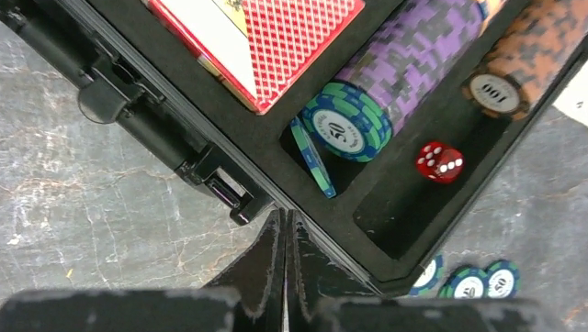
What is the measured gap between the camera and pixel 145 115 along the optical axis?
0.185 metres

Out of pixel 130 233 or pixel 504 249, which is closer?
pixel 130 233

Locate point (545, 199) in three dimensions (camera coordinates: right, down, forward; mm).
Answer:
(200, 27, 315)

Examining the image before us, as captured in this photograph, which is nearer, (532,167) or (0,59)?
(0,59)

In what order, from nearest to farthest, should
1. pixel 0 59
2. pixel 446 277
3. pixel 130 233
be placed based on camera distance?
pixel 0 59, pixel 130 233, pixel 446 277

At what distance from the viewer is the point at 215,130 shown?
159 millimetres

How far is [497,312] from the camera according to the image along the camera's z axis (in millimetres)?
33

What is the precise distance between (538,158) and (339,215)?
0.688 feet

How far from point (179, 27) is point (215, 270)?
146 millimetres

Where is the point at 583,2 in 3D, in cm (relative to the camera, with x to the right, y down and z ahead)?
(14.9, -8.5, 20.4)

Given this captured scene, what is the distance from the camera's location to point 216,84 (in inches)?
6.15

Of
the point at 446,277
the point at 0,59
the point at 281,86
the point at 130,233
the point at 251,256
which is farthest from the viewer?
the point at 446,277

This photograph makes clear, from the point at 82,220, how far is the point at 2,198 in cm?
3.8

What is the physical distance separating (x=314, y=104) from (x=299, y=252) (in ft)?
0.303

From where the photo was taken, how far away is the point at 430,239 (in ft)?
0.681

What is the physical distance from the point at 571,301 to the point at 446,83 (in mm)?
277

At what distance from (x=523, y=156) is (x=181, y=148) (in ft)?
0.827

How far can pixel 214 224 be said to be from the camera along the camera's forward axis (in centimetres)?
23.2

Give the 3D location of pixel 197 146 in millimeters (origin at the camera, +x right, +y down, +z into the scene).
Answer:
(-46, -9, 189)

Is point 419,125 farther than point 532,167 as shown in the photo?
No

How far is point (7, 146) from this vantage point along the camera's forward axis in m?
0.192

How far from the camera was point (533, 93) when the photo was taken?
0.198 meters

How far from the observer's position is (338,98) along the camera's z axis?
0.166 metres
